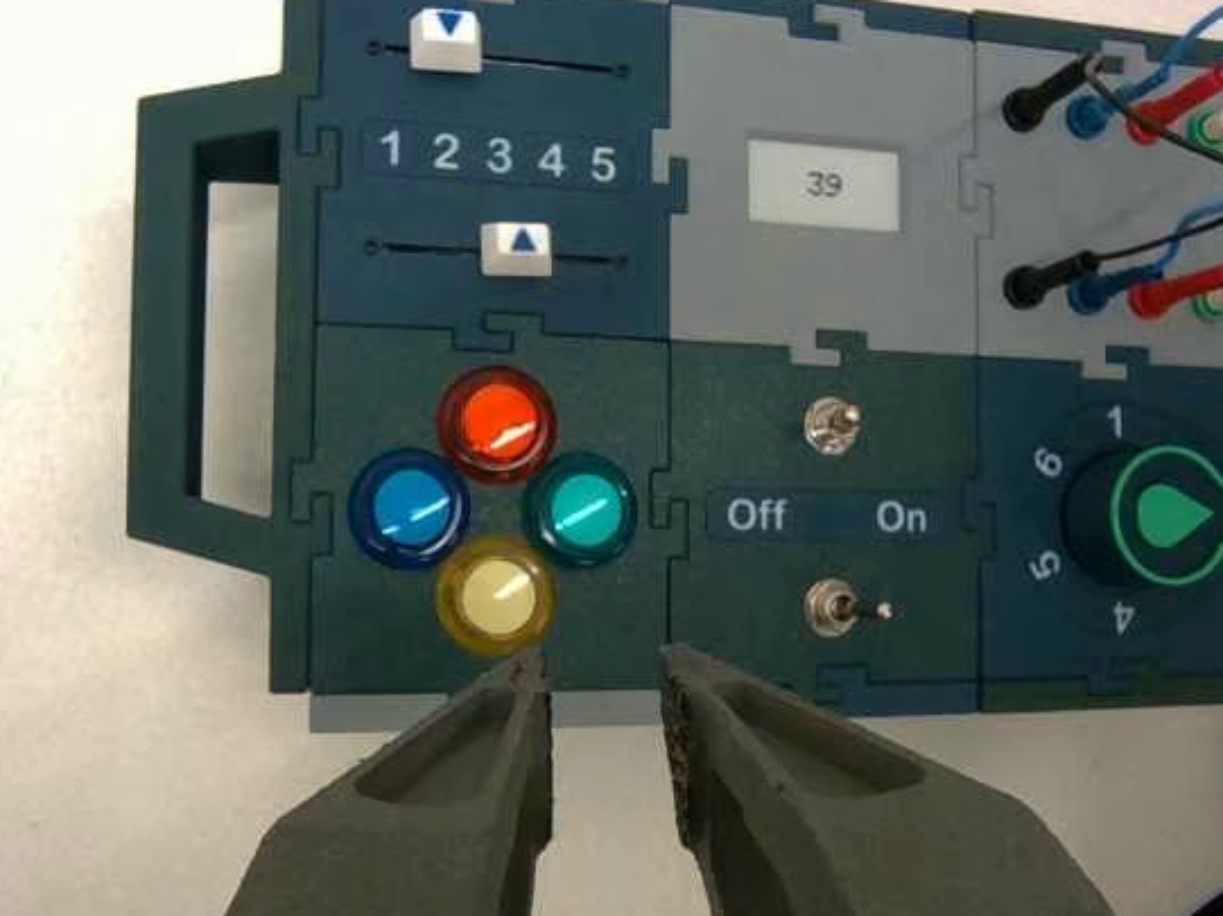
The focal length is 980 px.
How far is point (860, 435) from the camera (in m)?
0.296
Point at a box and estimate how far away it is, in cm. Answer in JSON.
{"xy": [819, 107], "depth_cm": 29.6}
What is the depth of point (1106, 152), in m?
0.315
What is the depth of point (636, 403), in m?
0.283
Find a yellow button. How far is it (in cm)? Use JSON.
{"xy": [491, 602], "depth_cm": 26.4}
